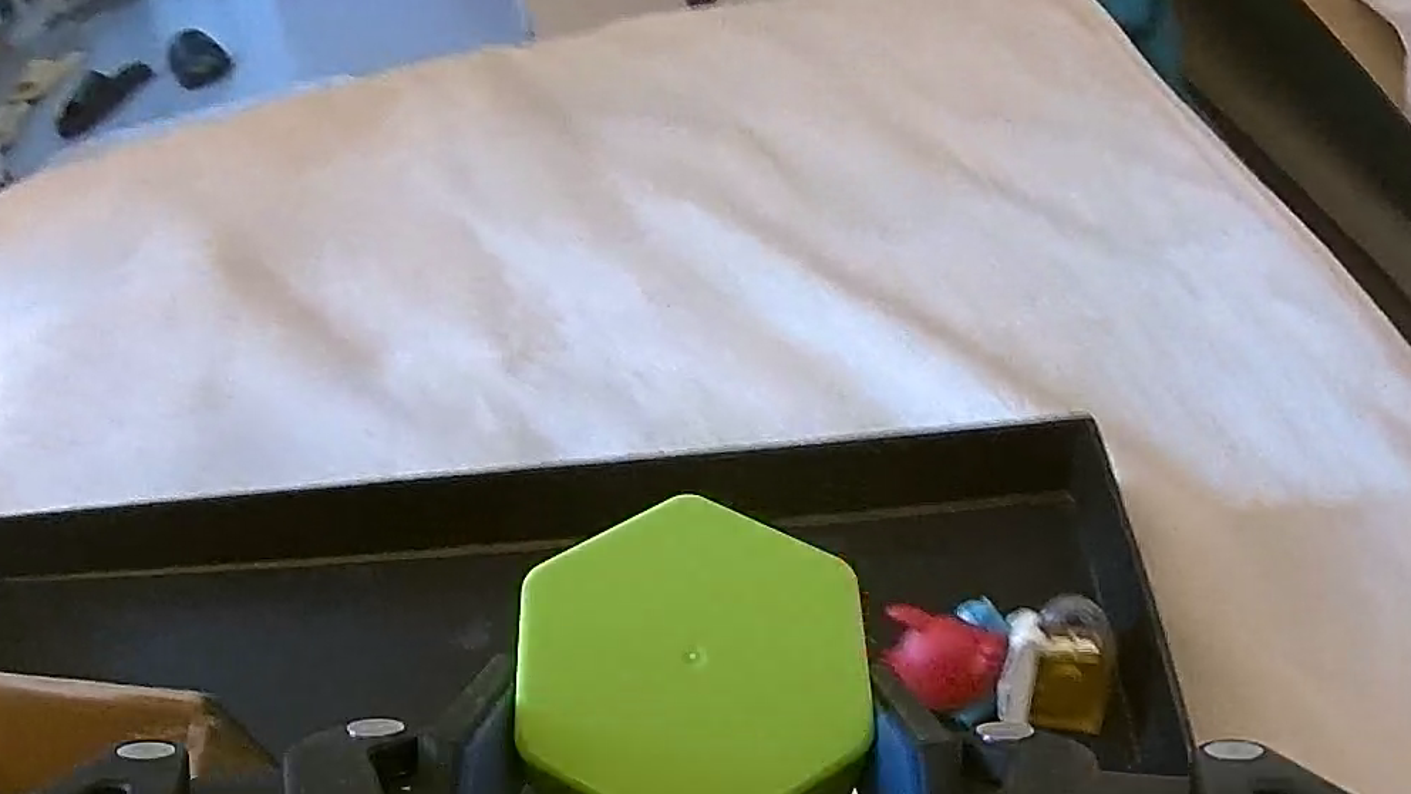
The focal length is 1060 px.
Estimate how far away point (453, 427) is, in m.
0.392
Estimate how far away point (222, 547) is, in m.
0.333
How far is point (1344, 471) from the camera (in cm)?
30.3
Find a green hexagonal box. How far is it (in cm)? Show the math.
Position in the image: (693, 710)
Edge pixels: (512, 715), (874, 715)
Apparent span = 874 − 512 = 362 px
True span ≈ 4.0 cm
Distance = focal length × true span ÷ apparent span = 1060 × 4.0 ÷ 362 = 11.7 cm
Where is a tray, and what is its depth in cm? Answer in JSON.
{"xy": [268, 582], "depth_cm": 33.3}
